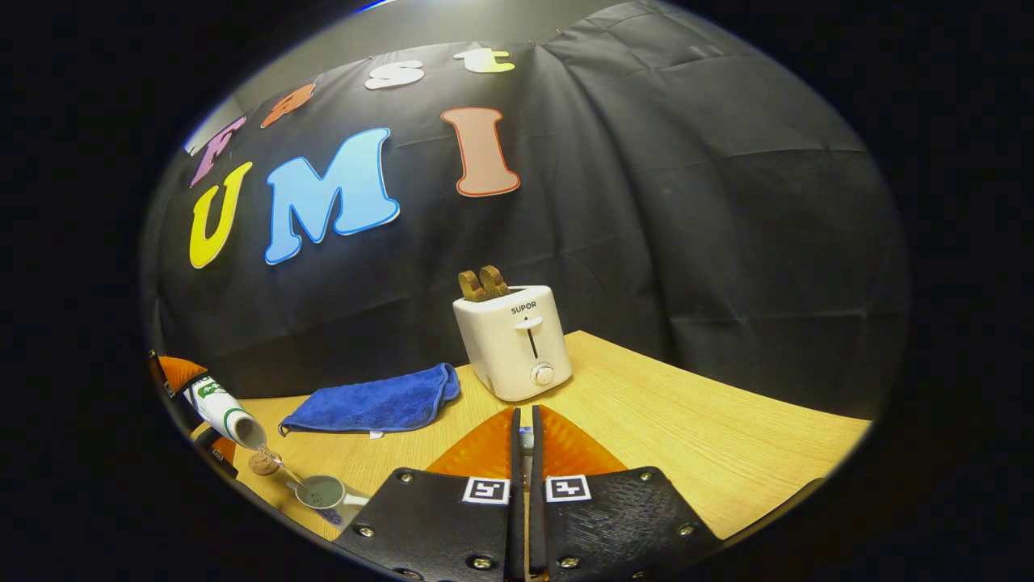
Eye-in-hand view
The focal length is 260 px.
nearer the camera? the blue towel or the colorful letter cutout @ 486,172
the blue towel
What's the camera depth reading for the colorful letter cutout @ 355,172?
44.3 centimeters
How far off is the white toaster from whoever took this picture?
31.5 centimeters
